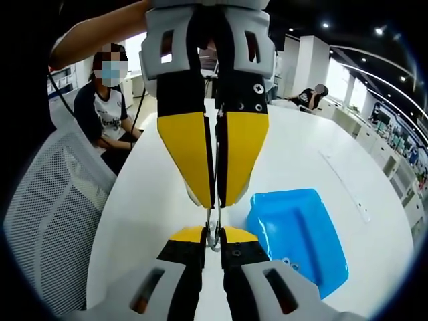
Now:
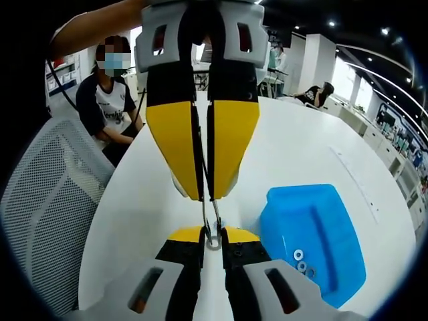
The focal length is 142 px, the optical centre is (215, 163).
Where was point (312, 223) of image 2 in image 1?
[297, 224]
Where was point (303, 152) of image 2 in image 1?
[291, 158]
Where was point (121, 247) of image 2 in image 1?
[126, 248]
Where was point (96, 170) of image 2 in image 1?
[99, 178]
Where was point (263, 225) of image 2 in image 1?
[250, 226]
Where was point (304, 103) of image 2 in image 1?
[298, 106]
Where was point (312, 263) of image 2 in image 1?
[297, 260]
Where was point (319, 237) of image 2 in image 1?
[304, 236]
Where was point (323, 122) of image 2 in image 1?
[316, 126]
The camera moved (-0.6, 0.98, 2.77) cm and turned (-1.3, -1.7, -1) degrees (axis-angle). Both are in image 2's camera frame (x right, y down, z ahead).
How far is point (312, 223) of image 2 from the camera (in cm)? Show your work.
In image 1: (297, 224)
Lens distortion: too large to triangulate
Depth by eye ≈ 16.4 cm
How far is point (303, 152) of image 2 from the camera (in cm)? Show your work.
In image 1: (291, 158)
Lens distortion: too large to triangulate
Depth by eye ≈ 30.6 cm
